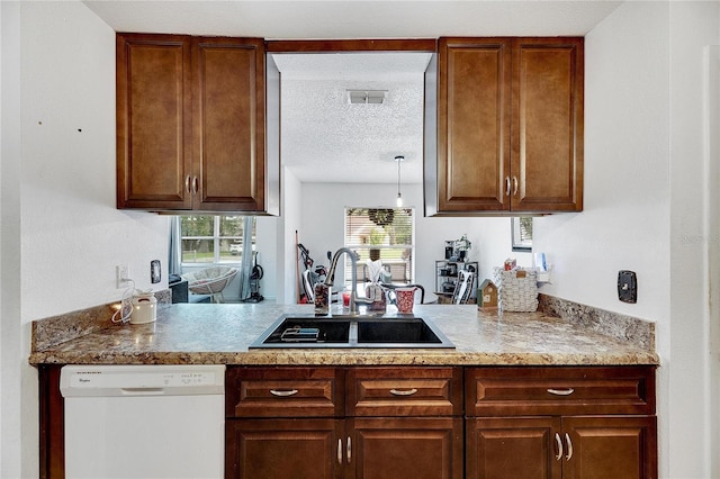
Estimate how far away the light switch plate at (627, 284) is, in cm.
149.6
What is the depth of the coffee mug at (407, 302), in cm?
208.2
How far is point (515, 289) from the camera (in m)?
2.127
